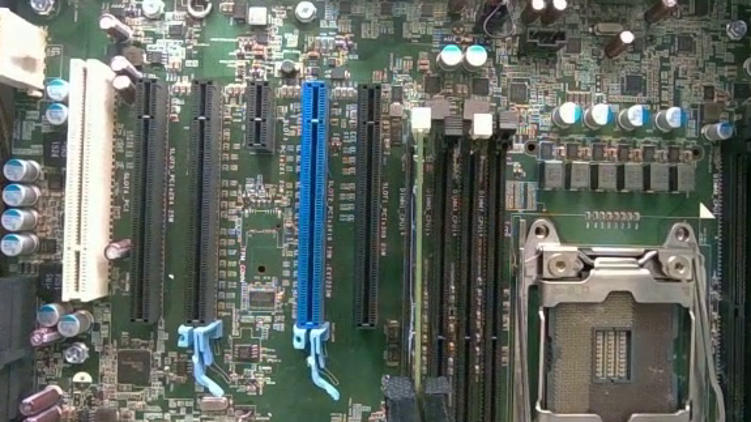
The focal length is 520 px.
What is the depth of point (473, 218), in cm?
19.8
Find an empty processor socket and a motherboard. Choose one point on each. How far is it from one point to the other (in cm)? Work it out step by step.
Empty processor socket: at (613, 348), depth ≈ 19.9 cm
Motherboard: at (263, 235), depth ≈ 19.8 cm
Gap across the image ≈ 14.3 cm
Depth gap = 19.9 - 19.8 = 0.1 cm
Straight-line distance = √(gap across the image² + depth gap²) = √(14.3² + 0.1²) = 14.3 cm
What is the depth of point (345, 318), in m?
0.20
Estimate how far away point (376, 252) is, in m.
0.20
